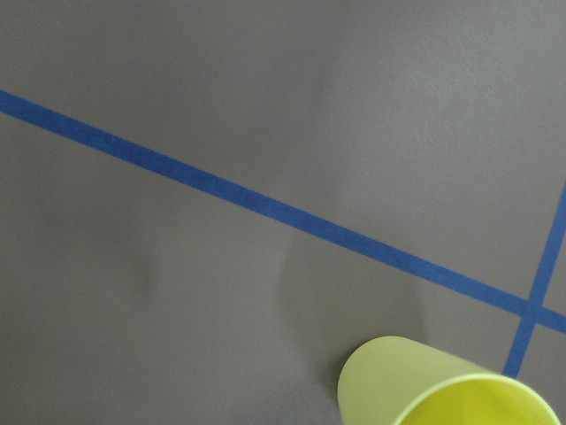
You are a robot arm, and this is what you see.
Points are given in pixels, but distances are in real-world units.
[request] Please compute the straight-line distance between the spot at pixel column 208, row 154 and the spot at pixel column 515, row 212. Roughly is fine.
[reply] About 174 mm.
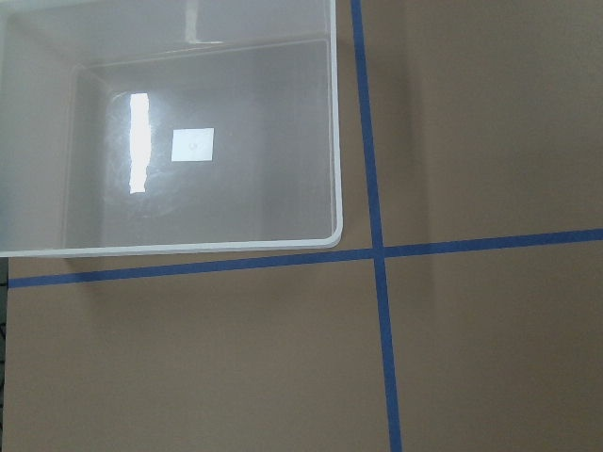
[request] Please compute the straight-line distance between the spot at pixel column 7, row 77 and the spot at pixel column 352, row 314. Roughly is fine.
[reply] About 395 mm.
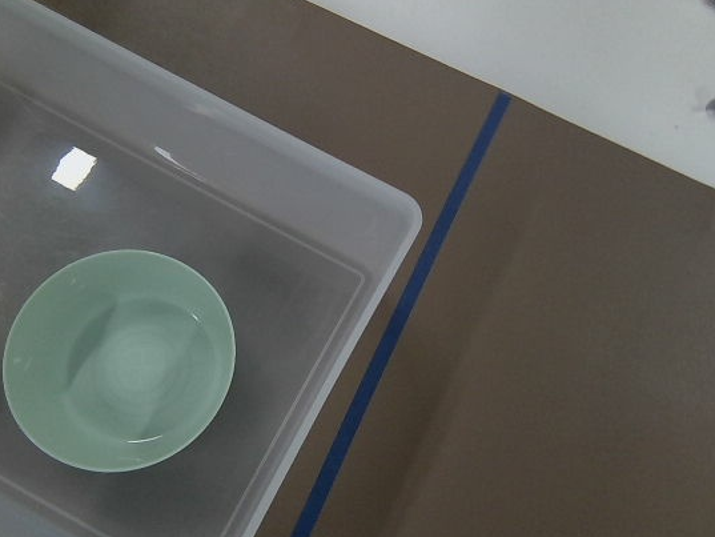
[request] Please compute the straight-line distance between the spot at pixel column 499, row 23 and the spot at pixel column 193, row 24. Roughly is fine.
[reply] About 281 mm.
